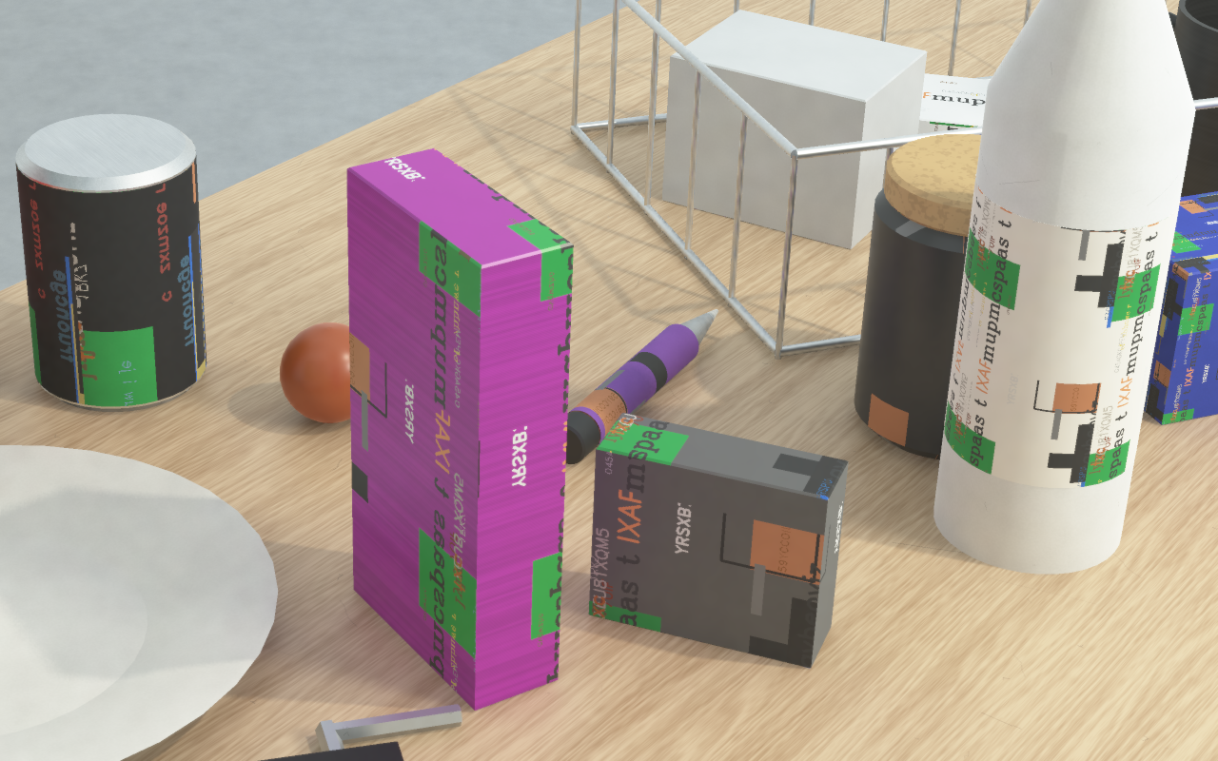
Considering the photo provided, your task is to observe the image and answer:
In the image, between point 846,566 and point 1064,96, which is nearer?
point 1064,96

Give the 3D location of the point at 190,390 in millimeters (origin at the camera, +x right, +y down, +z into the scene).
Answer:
(-183, 4, 1022)

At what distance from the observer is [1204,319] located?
3.306ft

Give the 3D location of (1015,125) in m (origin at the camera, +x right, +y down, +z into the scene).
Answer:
(0.147, -0.092, 0.846)

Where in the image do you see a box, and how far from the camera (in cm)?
[459, 420], 78.4 cm

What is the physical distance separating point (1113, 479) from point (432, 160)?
0.980 feet

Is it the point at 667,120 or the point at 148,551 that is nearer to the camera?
the point at 148,551

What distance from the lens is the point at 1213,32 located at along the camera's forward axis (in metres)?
1.160

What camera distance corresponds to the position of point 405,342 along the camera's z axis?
0.803 metres

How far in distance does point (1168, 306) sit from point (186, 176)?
0.422 meters

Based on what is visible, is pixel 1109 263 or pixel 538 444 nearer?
pixel 538 444

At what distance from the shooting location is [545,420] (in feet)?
2.589

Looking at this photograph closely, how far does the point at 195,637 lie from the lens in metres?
0.845

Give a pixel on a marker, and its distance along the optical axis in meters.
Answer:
(633,384), 1.008 meters

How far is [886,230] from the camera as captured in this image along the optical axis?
0.963m

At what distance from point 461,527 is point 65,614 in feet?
0.549

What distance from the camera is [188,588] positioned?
0.873 meters

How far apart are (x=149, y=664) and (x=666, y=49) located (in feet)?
2.195

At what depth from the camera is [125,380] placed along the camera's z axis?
992 mm
